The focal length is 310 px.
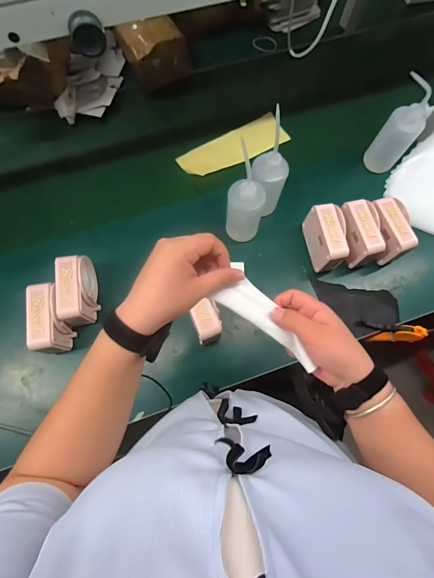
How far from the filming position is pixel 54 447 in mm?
326

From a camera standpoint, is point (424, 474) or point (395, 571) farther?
point (424, 474)

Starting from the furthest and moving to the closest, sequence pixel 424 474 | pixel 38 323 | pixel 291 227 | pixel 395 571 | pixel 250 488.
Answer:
pixel 291 227
pixel 38 323
pixel 424 474
pixel 250 488
pixel 395 571

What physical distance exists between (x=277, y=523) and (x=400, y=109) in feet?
2.56

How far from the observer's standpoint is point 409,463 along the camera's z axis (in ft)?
1.09

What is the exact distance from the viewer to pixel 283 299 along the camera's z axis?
1.286 feet

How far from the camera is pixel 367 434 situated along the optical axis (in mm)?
357

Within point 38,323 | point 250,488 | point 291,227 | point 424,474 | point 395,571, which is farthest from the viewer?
point 291,227

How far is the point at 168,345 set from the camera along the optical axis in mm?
658

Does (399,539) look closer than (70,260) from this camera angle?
Yes

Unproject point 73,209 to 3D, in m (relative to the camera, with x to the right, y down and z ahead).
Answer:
(-0.374, -0.208, 0.818)

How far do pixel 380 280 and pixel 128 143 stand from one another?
2.380ft

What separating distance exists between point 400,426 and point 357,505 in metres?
0.16

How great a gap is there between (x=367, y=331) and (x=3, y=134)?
1039 mm

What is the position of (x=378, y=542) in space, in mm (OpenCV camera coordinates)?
(104, 164, 198)

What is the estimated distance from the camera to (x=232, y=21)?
0.87m

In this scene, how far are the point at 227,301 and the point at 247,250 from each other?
14.83 inches

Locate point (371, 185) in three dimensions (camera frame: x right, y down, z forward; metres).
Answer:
(0.386, -0.259, 0.772)

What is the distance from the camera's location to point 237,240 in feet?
2.35

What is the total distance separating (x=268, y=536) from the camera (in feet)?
0.65

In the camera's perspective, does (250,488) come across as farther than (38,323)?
No

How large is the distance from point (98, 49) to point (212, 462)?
46.8 cm

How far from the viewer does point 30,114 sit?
2.662ft
